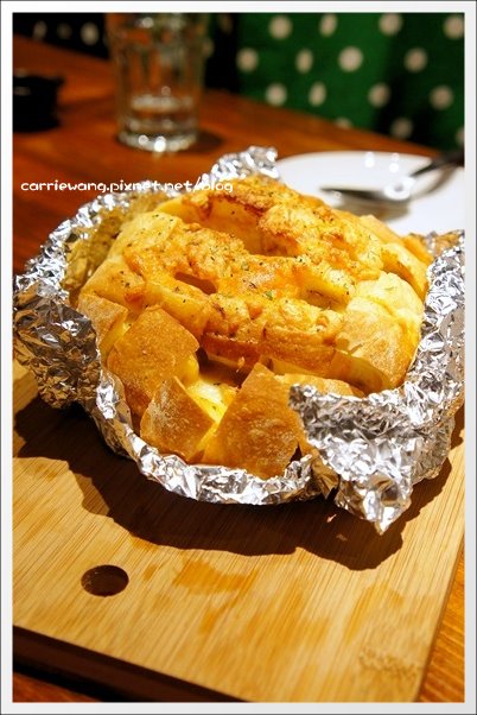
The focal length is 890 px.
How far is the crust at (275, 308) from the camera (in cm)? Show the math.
Edges: (76, 303), (424, 303)
Actual size ≈ 15.0 cm
Size in the image = 424 − 76 = 348 px
Depth = focal length × actual size ÷ size in the image = 890 × 15.0 ÷ 348 = 38.4 cm
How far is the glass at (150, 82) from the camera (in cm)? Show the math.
Edges: (156, 13), (156, 152)
Actual size ≈ 10.7 cm
Size in the image = 152 − 13 = 139 px
Depth = focal length × actual size ÷ size in the image = 890 × 10.7 ÷ 139 = 68.5 cm
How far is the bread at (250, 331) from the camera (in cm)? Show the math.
Edges: (76, 307), (424, 307)
Actual size ≈ 15.0 cm
Size in the image = 424 − 76 = 348 px
Depth = focal length × actual size ÷ size in the image = 890 × 15.0 ÷ 348 = 38.4 cm
